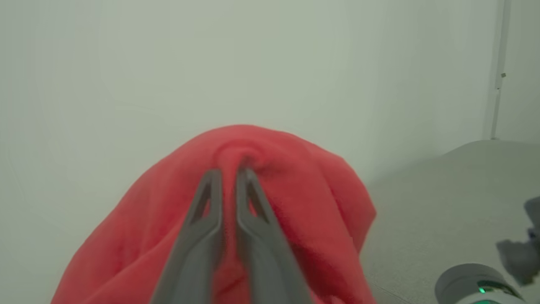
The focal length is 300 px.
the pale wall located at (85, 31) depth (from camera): 43.0 centimeters
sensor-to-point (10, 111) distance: 39.2 centimeters
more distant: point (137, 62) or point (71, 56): point (137, 62)
